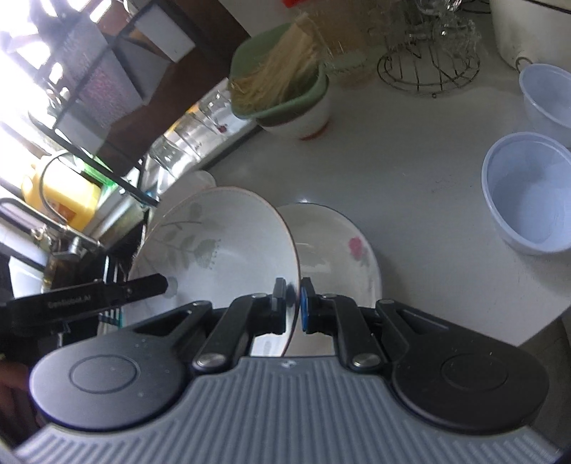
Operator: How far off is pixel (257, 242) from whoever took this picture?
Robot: 18.4 centimeters
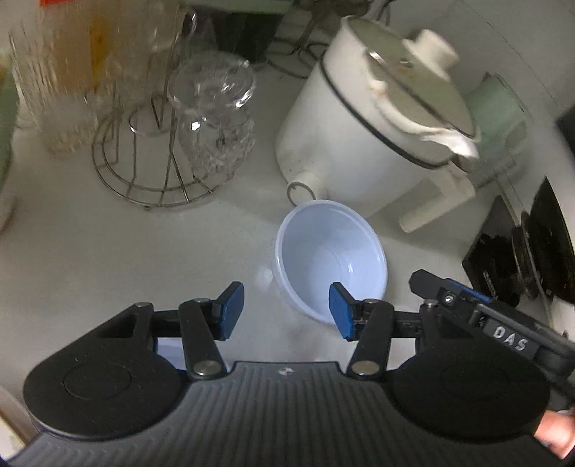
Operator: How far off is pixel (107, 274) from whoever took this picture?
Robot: 19.7 centimeters
